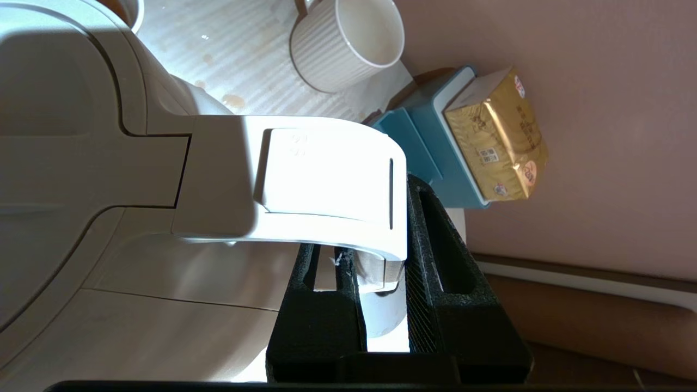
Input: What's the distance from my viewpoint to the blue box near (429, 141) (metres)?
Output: 0.451 metres.
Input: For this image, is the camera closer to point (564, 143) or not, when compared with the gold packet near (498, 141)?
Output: No.
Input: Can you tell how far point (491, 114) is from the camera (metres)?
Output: 0.390 metres.
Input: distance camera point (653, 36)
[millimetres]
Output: 359 millimetres.
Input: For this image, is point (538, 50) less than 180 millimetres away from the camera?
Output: No.
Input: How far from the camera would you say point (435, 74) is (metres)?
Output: 0.522 metres.
